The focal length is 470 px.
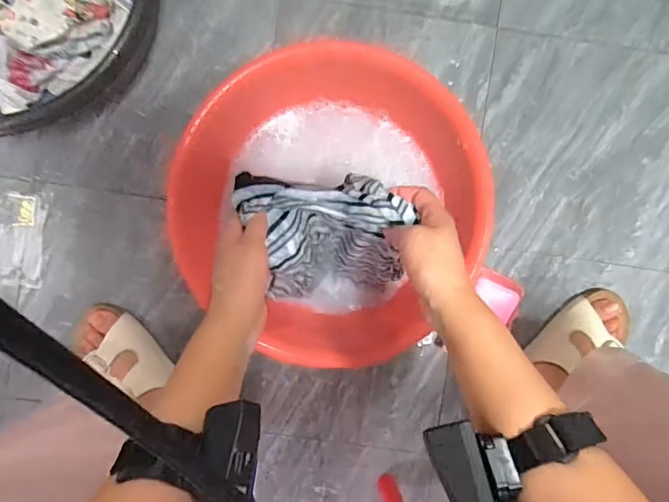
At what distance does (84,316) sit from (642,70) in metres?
0.865

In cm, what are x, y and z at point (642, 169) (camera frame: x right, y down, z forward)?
(43.4, -11.5, 66.7)

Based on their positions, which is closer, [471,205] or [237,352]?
[237,352]

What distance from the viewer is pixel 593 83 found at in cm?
66.7

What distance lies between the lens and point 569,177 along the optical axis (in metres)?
0.672

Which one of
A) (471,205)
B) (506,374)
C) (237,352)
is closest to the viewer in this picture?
(506,374)

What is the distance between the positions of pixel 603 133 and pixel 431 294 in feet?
1.574

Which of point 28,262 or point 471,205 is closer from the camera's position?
point 471,205

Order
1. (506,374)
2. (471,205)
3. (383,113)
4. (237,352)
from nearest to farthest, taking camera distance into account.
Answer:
1. (506,374)
2. (237,352)
3. (471,205)
4. (383,113)

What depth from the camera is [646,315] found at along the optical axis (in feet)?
2.237

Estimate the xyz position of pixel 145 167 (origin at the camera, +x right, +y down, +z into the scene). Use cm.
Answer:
(-27.1, -12.0, 67.9)

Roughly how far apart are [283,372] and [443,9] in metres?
0.552

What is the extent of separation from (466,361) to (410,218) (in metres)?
0.139

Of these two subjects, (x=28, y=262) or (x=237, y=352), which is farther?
(x=28, y=262)

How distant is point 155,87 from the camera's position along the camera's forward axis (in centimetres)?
66.7

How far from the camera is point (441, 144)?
0.573 metres

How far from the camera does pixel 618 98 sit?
26.36 inches

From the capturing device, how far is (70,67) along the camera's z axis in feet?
2.030

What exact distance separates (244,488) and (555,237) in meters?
0.562

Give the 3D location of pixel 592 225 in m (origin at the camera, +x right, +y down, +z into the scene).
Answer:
(0.367, -0.036, 0.674)

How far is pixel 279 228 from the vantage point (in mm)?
451

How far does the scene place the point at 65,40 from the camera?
1.913 feet

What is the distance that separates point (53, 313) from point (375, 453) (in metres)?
0.503
